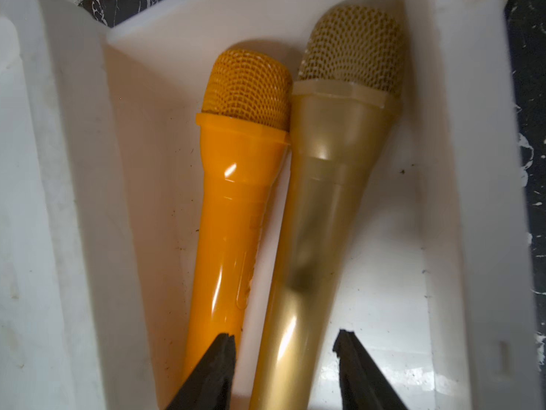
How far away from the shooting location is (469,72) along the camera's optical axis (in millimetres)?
62

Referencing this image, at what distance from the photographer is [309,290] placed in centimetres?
11.3

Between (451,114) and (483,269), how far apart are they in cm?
3.9

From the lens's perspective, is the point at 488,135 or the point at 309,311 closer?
the point at 488,135

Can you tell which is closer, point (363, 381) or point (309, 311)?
point (363, 381)

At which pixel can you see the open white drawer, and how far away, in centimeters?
(480, 208), 6.1 centimeters

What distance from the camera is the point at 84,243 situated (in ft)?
0.315

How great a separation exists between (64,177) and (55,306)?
0.213 feet

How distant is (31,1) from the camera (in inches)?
3.81

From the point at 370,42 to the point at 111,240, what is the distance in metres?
0.126

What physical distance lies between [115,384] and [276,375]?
67 mm

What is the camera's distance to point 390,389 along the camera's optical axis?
6.6 cm

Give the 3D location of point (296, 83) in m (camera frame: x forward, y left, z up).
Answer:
(0.107, -0.010, 0.049)

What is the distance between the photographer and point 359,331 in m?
0.149

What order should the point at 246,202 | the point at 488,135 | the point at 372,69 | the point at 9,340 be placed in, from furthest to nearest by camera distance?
the point at 9,340, the point at 246,202, the point at 372,69, the point at 488,135

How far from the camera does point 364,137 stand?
0.326ft

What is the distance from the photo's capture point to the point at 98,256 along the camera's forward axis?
9.9 centimetres

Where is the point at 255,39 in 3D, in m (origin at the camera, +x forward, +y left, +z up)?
(0.121, 0.008, 0.075)
